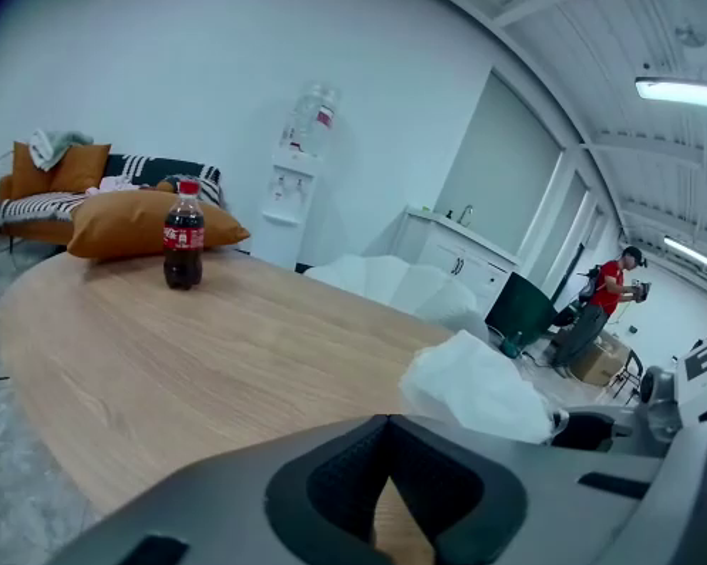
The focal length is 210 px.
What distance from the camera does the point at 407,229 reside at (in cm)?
159.9

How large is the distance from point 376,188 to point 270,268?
1349 mm

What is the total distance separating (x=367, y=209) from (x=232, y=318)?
4.982ft

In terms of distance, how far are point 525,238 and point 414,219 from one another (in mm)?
1756

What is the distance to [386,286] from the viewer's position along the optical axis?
3.761 feet

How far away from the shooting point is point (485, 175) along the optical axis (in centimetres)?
176.1

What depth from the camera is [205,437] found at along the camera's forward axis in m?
0.130

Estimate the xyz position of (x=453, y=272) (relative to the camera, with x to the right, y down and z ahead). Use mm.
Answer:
(718, -86, 1465)

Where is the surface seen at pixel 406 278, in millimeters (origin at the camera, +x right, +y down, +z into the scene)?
(289, -27, 1169)

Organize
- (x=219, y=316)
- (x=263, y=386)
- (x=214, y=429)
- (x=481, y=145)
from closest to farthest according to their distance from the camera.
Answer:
(x=214, y=429) → (x=263, y=386) → (x=219, y=316) → (x=481, y=145)

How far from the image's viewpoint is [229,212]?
4.826 ft

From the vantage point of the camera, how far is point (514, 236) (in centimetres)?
210.4

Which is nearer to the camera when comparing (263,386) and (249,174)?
(263,386)

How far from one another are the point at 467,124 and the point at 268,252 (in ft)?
6.129

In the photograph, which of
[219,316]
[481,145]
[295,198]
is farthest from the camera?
[481,145]

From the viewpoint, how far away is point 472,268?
4.864 feet

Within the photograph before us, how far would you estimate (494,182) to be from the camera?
1.803 m

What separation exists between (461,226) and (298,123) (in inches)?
46.45

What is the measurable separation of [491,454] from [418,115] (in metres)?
1.980

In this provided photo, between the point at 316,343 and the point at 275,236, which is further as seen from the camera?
the point at 275,236

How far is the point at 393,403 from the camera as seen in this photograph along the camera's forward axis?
0.221m

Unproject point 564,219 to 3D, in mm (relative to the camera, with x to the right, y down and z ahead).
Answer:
(2898, -1013, 2186)
